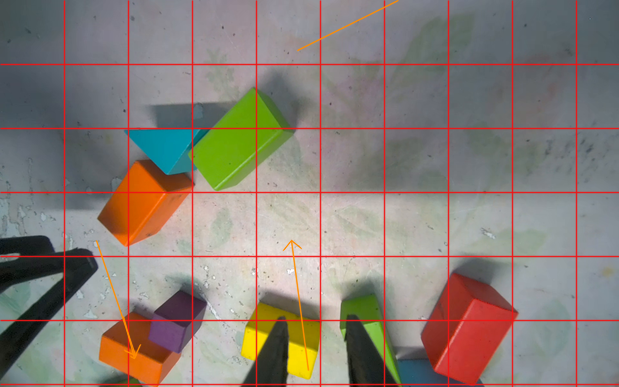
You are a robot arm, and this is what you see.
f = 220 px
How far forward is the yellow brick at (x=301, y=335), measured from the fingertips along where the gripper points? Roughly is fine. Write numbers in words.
Five centimetres
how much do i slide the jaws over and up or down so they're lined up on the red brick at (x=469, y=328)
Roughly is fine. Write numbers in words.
Right ten centimetres / down five centimetres
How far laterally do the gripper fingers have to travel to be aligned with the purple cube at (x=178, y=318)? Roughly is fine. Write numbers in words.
Left eleven centimetres
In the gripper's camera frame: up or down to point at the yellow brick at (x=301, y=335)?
Down
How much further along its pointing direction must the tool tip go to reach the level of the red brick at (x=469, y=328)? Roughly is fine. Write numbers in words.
Three centimetres
